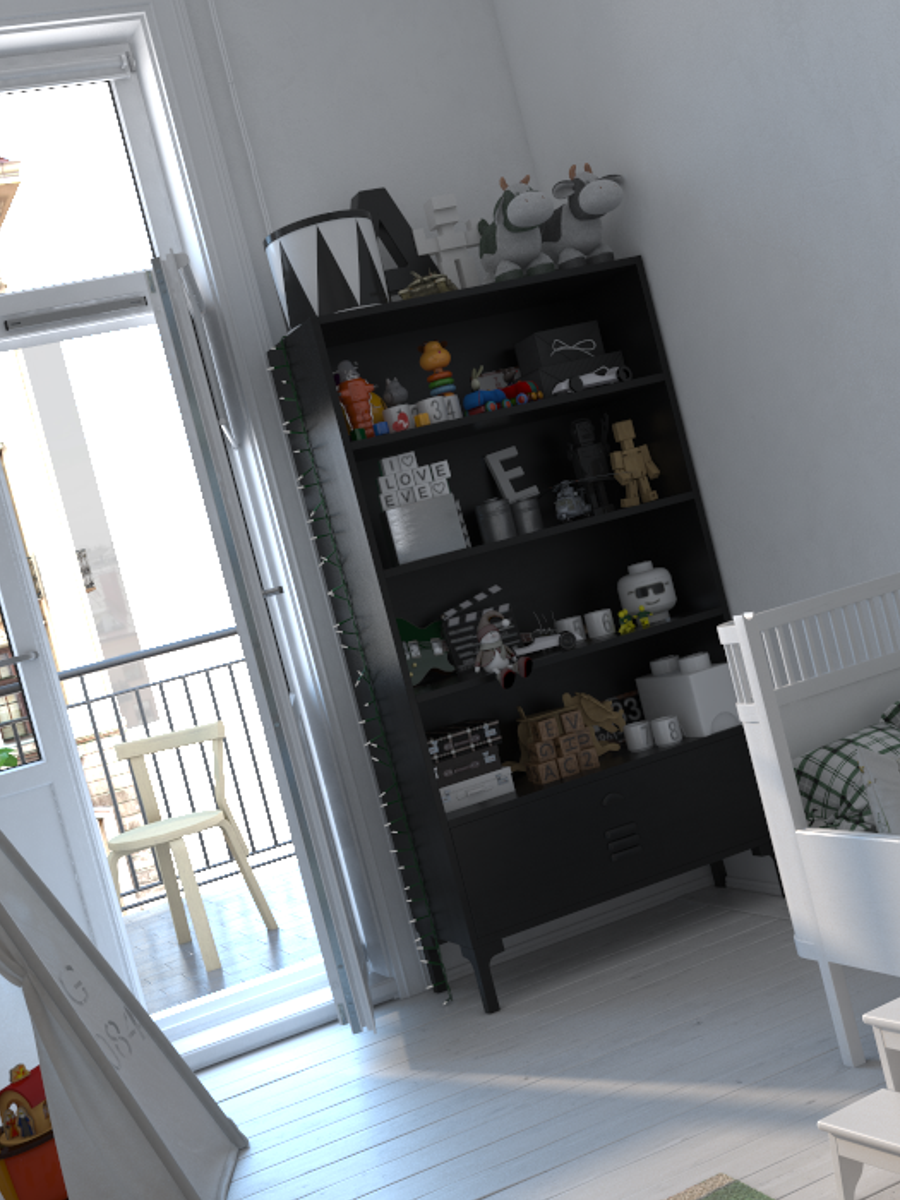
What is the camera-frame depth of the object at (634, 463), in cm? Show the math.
Opposite edges: (622, 420), (644, 502)
Actual size parallel to the image plane ≈ 22.1 cm
Size in pixels = √((644 − 622)² + (502 − 420)²) = 85 px
Focal length ≈ 1520 px
Depth = focal length × actual size ÷ size in pixels = 1520 × 22.1 ÷ 85 = 395.2 cm
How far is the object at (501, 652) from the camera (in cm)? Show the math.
Opposite edges: (479, 617), (513, 684)
Actual size parallel to the image plane ≈ 18.0 cm
Size in pixels = √((513 − 479)² + (684 − 617)²) = 75 px
Depth = focal length × actual size ÷ size in pixels = 1520 × 18.0 ÷ 75 = 364.8 cm
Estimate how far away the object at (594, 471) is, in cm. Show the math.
Opposite edges: (583, 417), (598, 513)
Actual size parallel to the image plane ≈ 25.4 cm
Size in pixels = √((598 − 583)² + (513 − 417)²) = 97 px
Depth = focal length × actual size ÷ size in pixels = 1520 × 25.4 ÷ 97 = 398.0 cm
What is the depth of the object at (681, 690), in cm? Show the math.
Opposite edges: (641, 706), (732, 686)
Actual size parallel to the image plane ≈ 24.2 cm
Size in pixels = √((732 − 641)² + (706 − 686)²) = 93 px
Depth = focal length × actual size ÷ size in pixels = 1520 × 24.2 ÷ 93 = 395.5 cm
